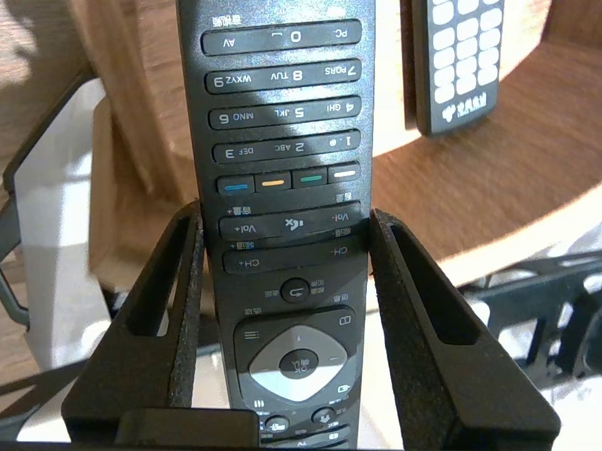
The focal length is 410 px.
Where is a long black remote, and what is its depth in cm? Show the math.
Location: (287, 124)
Edges: (204, 223), (367, 223)
Span in the image = 367 - 204 = 163 px
Physical span: about 4.2 cm
Depth = focal length * physical span / span in the image = 410 * 4.2 / 163 = 10.6 cm
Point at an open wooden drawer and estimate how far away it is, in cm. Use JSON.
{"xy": [543, 145], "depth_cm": 23.3}
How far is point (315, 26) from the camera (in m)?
0.09
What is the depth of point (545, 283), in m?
0.36
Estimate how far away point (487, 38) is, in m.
0.23
